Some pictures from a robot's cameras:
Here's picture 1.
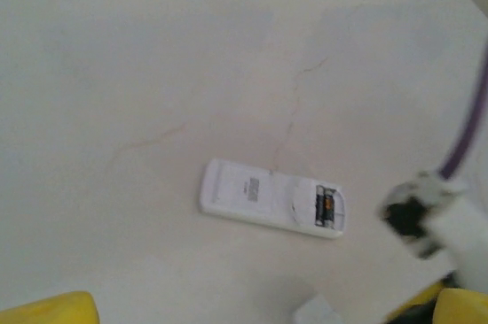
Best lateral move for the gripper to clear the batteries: left.
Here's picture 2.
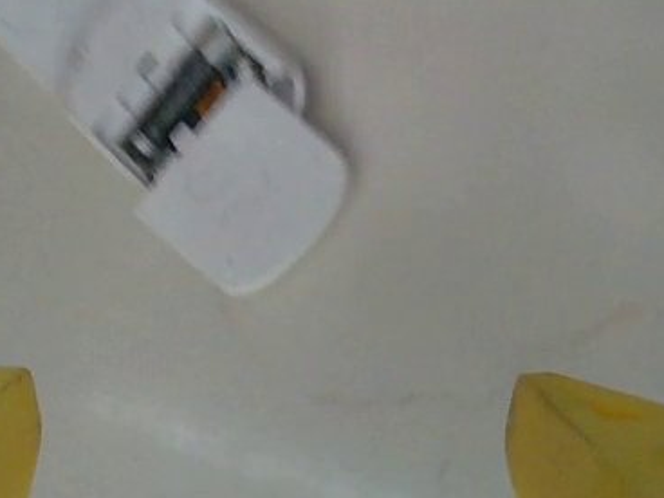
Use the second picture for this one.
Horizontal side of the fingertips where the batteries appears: left
